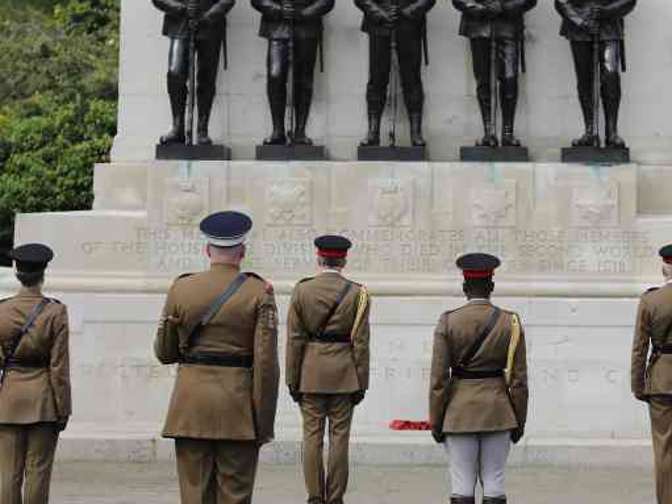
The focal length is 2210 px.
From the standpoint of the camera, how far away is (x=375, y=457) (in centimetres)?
1884

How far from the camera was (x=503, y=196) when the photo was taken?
829 inches

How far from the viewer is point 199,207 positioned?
69.8 ft

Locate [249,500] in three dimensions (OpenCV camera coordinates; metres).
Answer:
(-0.45, 1.28, 11.39)

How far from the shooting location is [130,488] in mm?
16955

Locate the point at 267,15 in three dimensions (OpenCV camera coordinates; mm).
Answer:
(-669, -2317, 21622)

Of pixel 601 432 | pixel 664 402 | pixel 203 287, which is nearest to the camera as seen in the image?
pixel 203 287

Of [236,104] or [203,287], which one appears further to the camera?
[236,104]

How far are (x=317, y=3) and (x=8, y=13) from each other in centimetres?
2640

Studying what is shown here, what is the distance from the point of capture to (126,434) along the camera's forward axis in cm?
1949

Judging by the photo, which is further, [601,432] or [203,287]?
[601,432]

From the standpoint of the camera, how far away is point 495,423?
12760 millimetres

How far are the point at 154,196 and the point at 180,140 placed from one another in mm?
742

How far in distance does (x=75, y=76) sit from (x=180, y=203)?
1746 cm

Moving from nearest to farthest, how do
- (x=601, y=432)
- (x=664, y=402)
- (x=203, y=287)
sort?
(x=203, y=287) < (x=664, y=402) < (x=601, y=432)

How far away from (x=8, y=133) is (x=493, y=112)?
1356 centimetres

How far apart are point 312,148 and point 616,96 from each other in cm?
303

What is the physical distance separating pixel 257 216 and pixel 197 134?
123 cm

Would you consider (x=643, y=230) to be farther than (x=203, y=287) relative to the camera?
Yes

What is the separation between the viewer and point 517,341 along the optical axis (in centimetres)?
1291

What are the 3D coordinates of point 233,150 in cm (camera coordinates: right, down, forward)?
(-104, -103, 2251)

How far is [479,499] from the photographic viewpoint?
16536 mm

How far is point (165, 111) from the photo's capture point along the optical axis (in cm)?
2274
